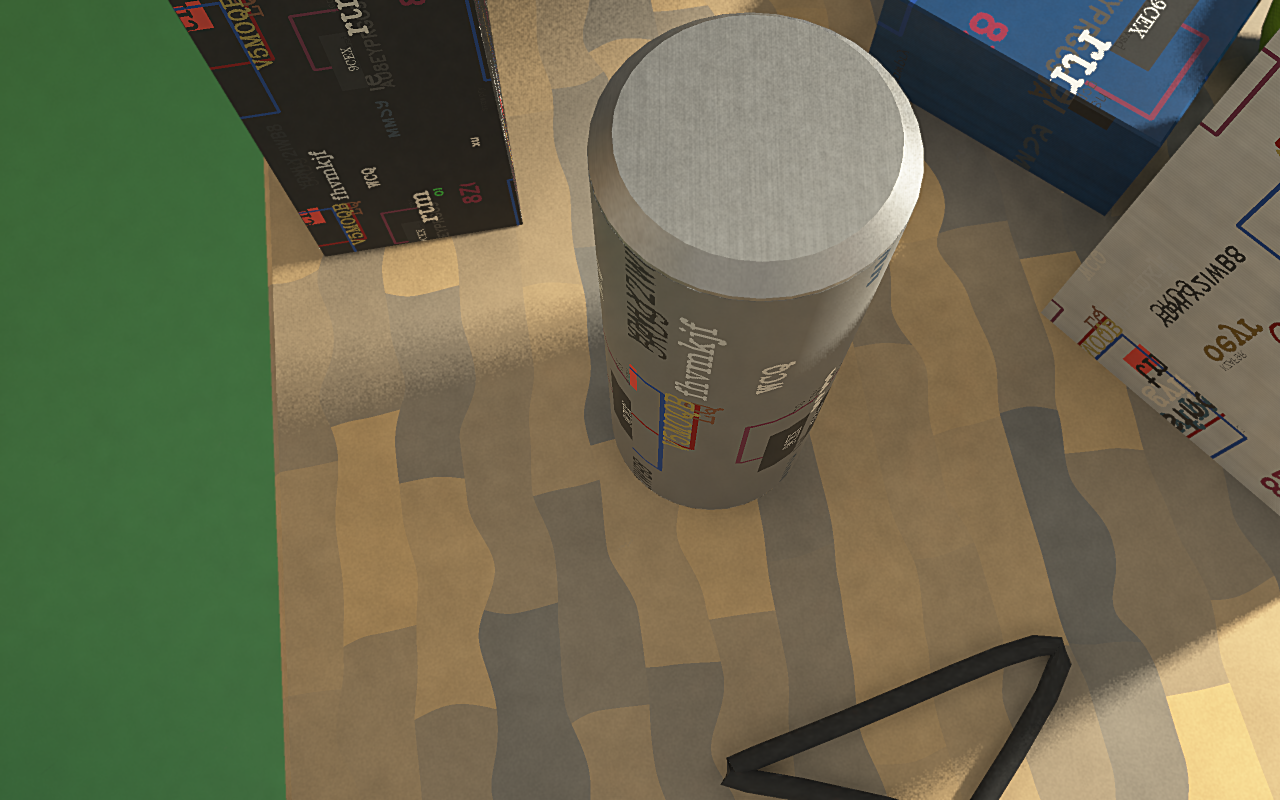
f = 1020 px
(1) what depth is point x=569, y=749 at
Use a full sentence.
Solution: From the viewpoint of this photo, point x=569, y=749 is 0.252 m away.
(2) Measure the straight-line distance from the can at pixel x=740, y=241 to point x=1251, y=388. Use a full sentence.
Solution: From the can at pixel x=740, y=241 to point x=1251, y=388 it is 0.167 m.
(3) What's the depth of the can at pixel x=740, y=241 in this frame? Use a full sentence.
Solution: The photo places the can at pixel x=740, y=241 at a depth of 0.150 m.
